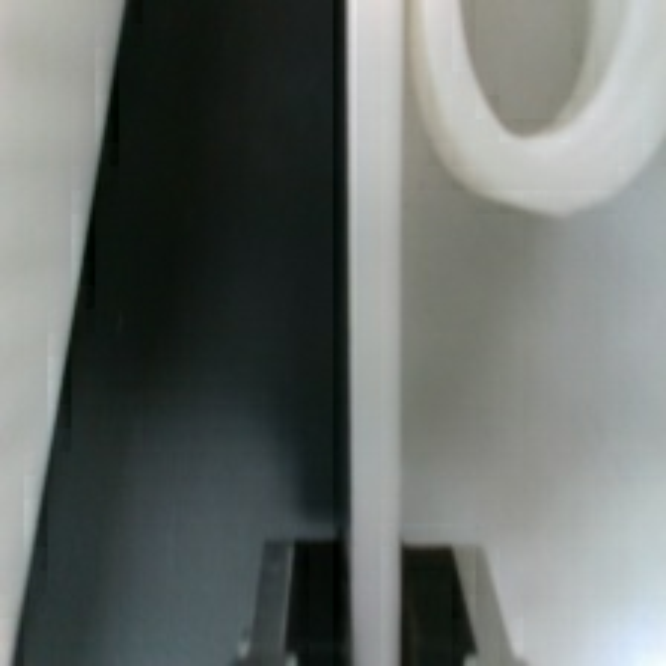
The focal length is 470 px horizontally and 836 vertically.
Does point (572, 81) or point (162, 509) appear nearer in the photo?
point (572, 81)

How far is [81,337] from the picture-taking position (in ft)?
0.316

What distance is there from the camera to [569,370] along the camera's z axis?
0.254 feet

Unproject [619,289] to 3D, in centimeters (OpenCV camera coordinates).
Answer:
(4.5, -0.3, 7.5)

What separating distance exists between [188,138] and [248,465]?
3.9 centimetres

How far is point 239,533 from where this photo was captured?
99mm

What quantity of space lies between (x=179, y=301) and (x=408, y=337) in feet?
0.154

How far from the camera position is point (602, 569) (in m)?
0.080

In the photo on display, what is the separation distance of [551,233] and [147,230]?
2.92 inches

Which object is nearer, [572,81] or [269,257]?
[572,81]

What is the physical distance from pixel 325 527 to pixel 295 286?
29mm

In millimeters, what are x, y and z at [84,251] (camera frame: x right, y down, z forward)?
(-51, -9, 94)

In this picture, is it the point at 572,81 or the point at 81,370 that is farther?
the point at 81,370

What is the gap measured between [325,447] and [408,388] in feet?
0.080

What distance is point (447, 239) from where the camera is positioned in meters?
0.075

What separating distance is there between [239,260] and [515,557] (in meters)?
0.059

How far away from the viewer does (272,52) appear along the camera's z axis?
8.9 centimetres

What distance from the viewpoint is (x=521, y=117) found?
73 millimetres

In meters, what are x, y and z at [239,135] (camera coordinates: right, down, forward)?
(-0.019, -0.021, 0.090)

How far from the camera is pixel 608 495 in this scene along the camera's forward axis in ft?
0.259

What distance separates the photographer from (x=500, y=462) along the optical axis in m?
0.079
